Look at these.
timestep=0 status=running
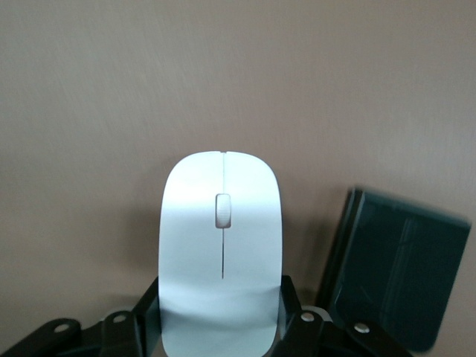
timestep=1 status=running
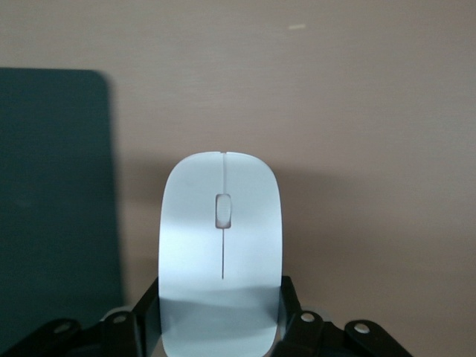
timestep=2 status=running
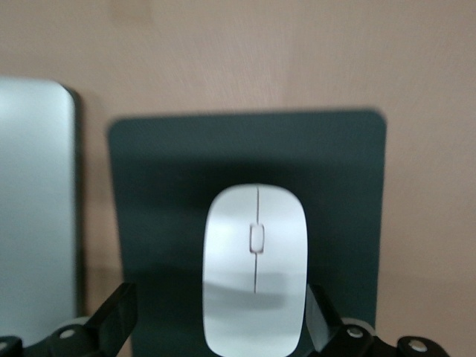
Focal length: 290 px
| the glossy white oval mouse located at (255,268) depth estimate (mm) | 169 |
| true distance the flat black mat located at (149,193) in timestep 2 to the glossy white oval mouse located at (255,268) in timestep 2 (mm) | 78 |
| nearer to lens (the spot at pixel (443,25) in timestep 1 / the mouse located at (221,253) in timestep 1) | mouse located at (221,253) in timestep 1 |
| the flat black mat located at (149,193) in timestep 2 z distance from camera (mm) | 175 |
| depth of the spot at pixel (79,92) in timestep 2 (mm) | 165 |
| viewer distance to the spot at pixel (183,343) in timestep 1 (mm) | 133 |
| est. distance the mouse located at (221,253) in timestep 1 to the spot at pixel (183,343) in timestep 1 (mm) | 46 |
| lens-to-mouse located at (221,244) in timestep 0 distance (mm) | 127 |
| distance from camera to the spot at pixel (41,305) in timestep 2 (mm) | 177 |
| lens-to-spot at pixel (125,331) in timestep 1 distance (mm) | 106 |
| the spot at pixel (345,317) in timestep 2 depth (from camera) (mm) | 189 |
